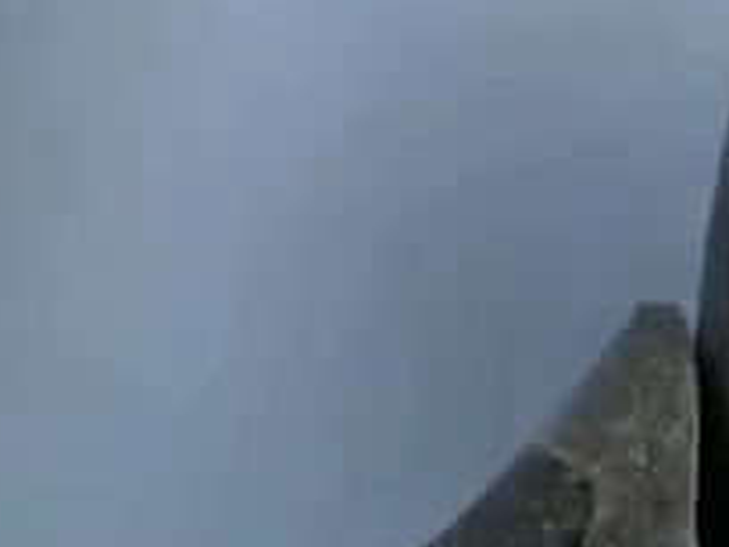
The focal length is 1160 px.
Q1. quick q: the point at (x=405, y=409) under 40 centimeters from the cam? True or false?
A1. true

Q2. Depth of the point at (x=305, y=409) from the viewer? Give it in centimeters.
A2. 16.8 centimeters

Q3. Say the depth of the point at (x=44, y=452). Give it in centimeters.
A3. 15.6 centimeters

